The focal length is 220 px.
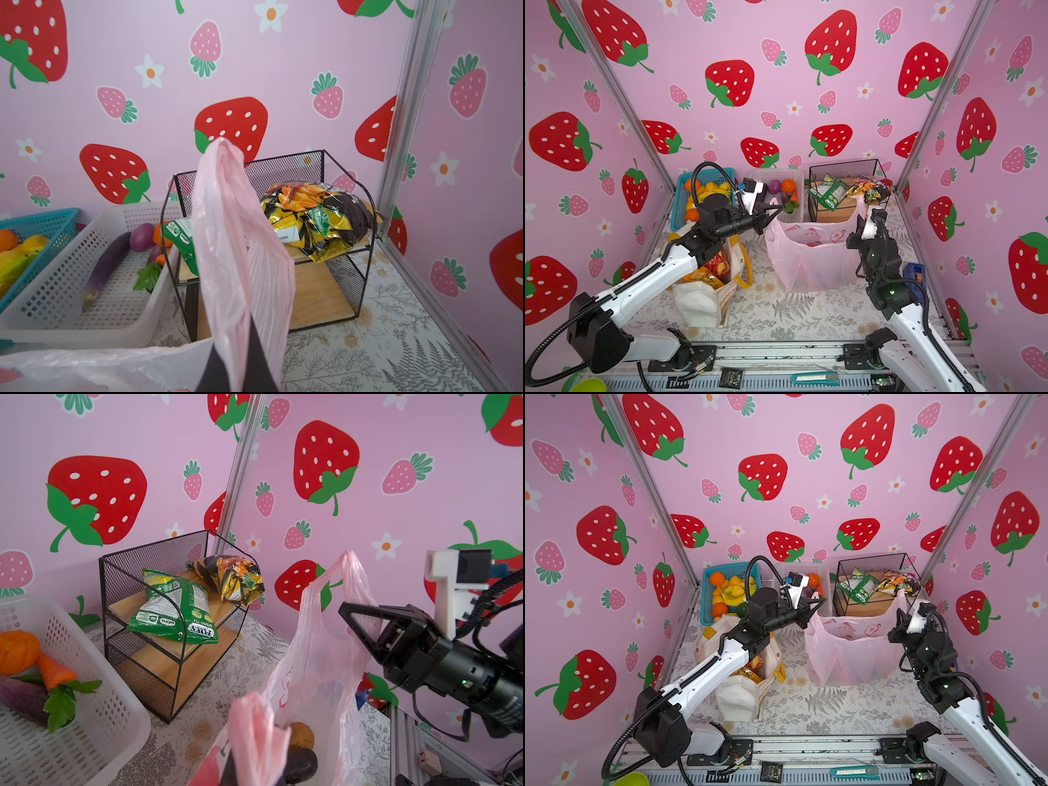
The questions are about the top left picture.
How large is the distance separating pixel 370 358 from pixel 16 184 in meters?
0.92

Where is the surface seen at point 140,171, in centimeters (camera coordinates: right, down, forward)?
(-32.8, -6.3, 56.0)

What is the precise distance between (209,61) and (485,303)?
640 millimetres

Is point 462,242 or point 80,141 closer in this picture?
point 462,242

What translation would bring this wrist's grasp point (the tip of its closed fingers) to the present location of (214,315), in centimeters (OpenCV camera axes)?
(-0.6, -0.7, -1.4)

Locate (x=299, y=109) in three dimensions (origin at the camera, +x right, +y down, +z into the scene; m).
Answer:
(0.085, -0.189, 0.518)

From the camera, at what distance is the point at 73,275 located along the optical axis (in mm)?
446

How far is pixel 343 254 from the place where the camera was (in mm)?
294

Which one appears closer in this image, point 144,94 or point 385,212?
point 144,94

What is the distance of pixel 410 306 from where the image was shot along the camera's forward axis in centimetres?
44.8

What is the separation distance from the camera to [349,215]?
0.959 ft

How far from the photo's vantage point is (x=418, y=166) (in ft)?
1.70

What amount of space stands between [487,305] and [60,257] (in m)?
0.79

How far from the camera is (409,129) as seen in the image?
1.717 feet

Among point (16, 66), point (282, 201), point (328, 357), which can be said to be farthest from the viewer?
point (16, 66)

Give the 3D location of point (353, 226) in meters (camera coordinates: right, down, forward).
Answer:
(0.113, 0.035, 0.292)

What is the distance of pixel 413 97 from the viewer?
19.36 inches

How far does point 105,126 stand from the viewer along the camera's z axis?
0.50m

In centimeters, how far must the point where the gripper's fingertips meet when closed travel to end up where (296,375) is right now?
34.2

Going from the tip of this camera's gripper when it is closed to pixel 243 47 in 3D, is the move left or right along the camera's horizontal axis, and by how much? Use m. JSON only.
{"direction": "left", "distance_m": 0.027}

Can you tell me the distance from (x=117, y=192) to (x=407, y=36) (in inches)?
30.22

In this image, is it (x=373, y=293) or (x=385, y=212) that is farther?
(x=385, y=212)

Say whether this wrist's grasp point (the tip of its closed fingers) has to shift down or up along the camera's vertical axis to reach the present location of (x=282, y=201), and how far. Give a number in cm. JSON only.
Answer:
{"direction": "up", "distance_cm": 4.2}

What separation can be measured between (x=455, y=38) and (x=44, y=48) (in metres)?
0.79

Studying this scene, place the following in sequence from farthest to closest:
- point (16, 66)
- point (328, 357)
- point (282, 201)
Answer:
point (16, 66) > point (328, 357) > point (282, 201)

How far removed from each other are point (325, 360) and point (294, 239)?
0.693ft

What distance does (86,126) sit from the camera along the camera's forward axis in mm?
494
